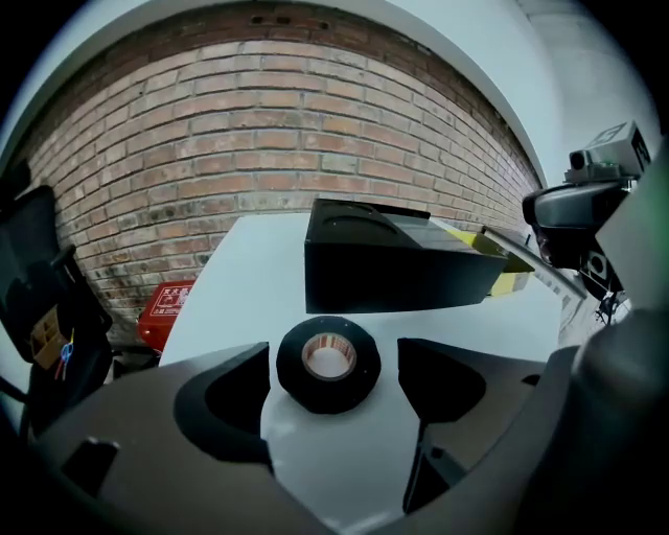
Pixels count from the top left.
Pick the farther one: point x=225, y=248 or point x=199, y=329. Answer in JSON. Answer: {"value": "point x=225, y=248"}
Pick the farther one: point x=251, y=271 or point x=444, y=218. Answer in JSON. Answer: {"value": "point x=444, y=218"}
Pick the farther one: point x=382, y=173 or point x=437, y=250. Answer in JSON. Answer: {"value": "point x=382, y=173"}
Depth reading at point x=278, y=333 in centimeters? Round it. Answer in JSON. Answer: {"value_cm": 13}
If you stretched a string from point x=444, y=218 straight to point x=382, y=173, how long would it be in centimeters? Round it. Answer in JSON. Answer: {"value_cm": 43}
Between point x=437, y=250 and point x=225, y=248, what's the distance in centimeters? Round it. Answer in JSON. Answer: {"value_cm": 31}
